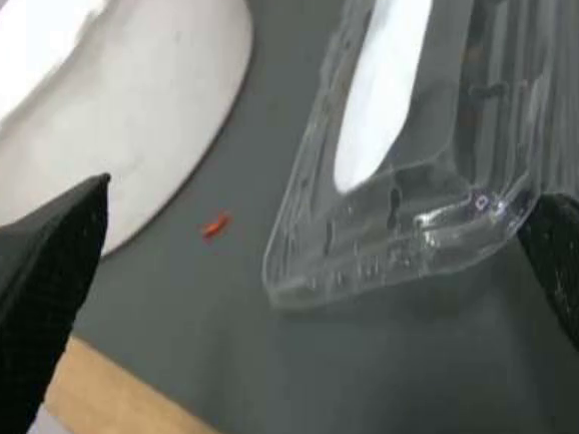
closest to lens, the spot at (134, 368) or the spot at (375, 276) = the spot at (375, 276)
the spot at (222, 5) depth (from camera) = 27.7 centimetres
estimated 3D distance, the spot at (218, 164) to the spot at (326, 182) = 8.9 centimetres
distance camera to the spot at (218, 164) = 27.8 centimetres
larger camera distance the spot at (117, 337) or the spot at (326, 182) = the spot at (117, 337)
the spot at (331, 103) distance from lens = 23.6 centimetres
